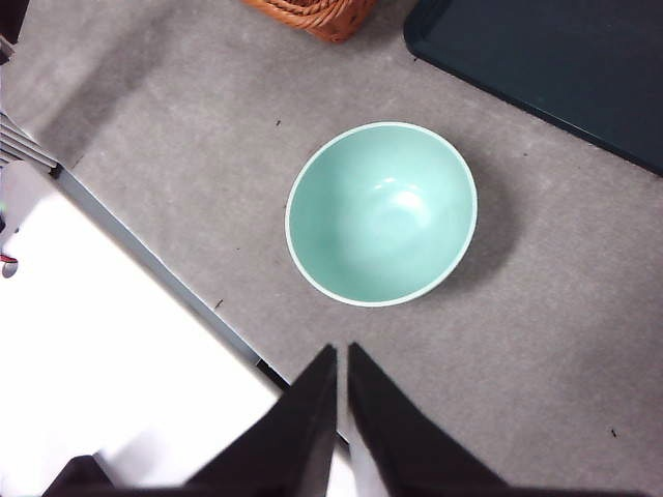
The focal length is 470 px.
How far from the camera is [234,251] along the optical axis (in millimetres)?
373

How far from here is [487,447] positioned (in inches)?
11.04

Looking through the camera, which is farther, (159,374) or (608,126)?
(159,374)

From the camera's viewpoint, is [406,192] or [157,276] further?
[157,276]

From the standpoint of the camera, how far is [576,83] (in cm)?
32.2

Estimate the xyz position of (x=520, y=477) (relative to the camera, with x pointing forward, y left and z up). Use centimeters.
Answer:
(27.1, -10.4, -13.3)

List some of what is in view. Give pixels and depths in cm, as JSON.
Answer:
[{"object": "teal bowl", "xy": [382, 214], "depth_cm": 34.0}]

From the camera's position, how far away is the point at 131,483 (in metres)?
0.343

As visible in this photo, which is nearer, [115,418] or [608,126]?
[608,126]

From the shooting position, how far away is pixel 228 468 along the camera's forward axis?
70 mm

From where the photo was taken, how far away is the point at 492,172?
0.327 metres

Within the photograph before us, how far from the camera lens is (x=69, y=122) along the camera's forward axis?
0.473 meters

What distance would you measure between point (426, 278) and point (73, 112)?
404 mm

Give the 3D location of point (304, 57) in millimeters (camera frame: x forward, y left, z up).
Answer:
(405, 31, 164)

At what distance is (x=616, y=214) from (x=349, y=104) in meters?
0.209

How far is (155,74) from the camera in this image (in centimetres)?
45.5

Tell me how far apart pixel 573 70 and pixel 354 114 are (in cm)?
15.8

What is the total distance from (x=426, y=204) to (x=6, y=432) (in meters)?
0.393
